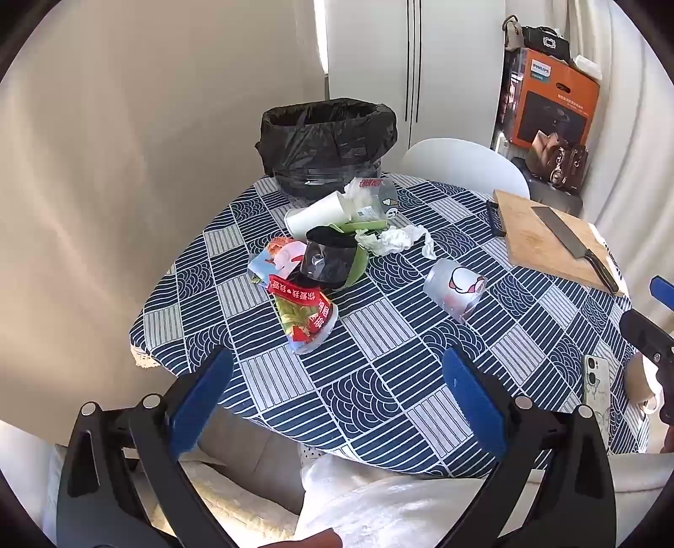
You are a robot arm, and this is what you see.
Prompt: What's the camera depth reading for the wooden cutting board located at (547, 236) in m? Leave out the unit.
Response: 0.416

Prompt: Calculate the distance from the white paper cup located at (314, 214) to the wooden cutting board located at (547, 236). Measure in m. Leave out the unit.
Response: 0.486

Prompt: Which one is closer to the lens, the black bag located at (328, 143) or the green bowl located at (333, 261), in this image?
Response: green bowl

Prompt: Guess how far the white paper cup located at (314, 214) is from the lens. Measure in m. Leave out the unit.
Response: 0.387

Prompt: distance from the red-green wrapper cup located at (305, 316) to the black bag located at (328, 143) in m? Leave out the unit.
Response: 0.267

Prompt: Would you say the red-green wrapper cup located at (305, 316) lies more than 0.7 meters from where the camera is? True or false?
Response: false

Prompt: What's the distance to the point at (412, 441) from the camera position in m? Leave out the unit.
Response: 0.232

